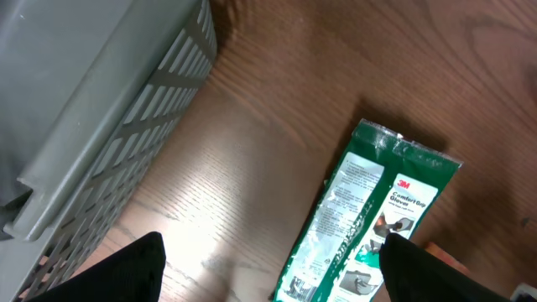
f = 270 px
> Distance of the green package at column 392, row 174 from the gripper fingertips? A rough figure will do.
29 cm
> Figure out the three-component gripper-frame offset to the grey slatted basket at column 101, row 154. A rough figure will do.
Left 10 cm, up 0 cm and forward 7 cm
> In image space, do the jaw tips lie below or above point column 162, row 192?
Below
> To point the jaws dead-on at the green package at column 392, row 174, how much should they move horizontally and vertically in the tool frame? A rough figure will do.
Right 15 cm and down 10 cm
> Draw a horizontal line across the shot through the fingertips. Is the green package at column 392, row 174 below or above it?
Above
